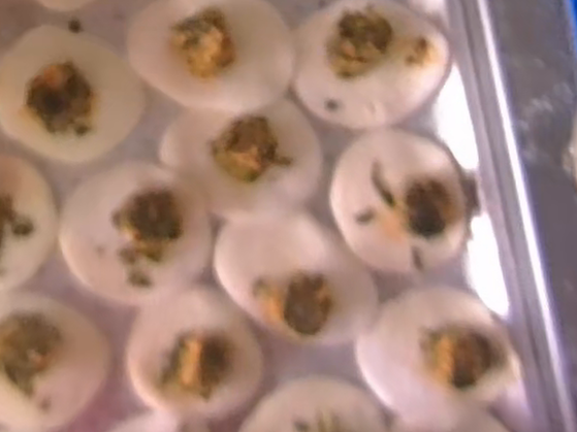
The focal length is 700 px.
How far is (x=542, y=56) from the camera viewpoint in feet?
1.519

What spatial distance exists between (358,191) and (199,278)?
12.1 cm

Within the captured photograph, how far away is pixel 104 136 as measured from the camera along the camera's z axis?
44.2 cm

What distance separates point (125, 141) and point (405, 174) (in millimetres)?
185

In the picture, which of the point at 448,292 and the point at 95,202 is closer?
the point at 95,202

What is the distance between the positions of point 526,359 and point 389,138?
0.559ft

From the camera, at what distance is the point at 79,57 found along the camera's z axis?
1.432ft

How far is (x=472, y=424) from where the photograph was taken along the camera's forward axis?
0.478 metres

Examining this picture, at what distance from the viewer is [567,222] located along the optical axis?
463 millimetres

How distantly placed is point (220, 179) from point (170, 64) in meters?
0.081

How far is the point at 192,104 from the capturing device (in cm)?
44.7

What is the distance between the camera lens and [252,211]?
1.502 ft

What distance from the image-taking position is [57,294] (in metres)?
0.439

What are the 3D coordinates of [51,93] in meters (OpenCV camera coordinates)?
(-0.142, -0.073, 0.405)

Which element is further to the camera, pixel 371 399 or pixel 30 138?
pixel 371 399

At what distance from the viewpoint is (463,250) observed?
48.6 centimetres

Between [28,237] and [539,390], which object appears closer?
[28,237]

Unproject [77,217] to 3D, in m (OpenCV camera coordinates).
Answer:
(-0.134, 0.001, 0.435)

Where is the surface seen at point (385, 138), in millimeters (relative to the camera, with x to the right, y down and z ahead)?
(64, -52, 473)

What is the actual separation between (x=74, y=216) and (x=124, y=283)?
0.053 meters

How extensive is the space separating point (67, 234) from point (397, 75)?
240mm
